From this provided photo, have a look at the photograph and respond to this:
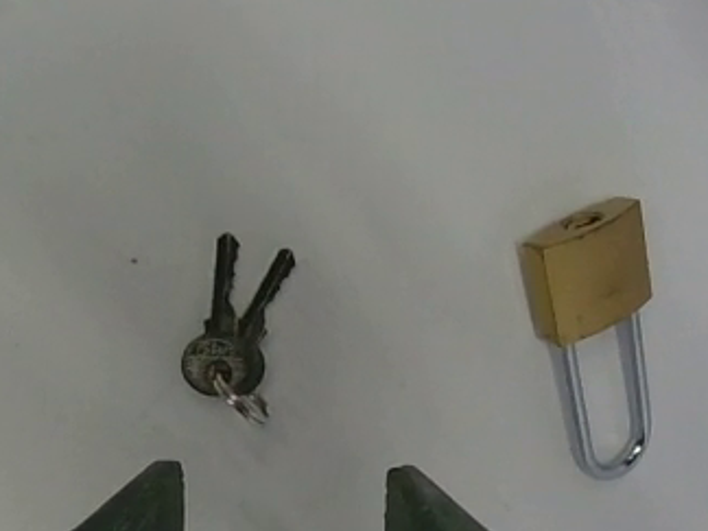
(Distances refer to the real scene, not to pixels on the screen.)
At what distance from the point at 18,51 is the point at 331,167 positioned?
6.5 centimetres

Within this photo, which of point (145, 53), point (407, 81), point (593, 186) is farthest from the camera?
point (593, 186)

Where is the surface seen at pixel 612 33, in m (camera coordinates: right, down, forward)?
(0.059, -0.053, 0.211)

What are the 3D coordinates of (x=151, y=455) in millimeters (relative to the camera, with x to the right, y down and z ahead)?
(-43, 40, 176)

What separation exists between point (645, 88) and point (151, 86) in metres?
0.119

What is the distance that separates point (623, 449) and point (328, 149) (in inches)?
4.63

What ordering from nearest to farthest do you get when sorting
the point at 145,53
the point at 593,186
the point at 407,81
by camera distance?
the point at 145,53
the point at 407,81
the point at 593,186

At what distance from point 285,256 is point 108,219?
0.038 m

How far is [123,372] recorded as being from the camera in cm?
17.2

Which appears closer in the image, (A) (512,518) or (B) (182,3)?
(B) (182,3)

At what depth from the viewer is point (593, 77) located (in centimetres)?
21.0

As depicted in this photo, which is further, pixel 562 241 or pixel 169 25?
pixel 562 241

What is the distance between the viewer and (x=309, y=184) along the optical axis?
0.602 feet

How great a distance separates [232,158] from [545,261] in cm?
7.4

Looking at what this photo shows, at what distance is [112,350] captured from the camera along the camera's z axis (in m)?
0.170

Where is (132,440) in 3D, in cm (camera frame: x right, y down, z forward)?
(-4.7, 3.7, 17.4)

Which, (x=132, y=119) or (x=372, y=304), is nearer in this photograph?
(x=132, y=119)

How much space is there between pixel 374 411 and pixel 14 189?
0.093m

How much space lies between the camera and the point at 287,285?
18.4 cm

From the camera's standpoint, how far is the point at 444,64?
0.193m

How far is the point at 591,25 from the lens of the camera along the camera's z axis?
208 mm

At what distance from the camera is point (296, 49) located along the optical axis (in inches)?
7.03

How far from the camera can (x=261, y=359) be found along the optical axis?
0.183m
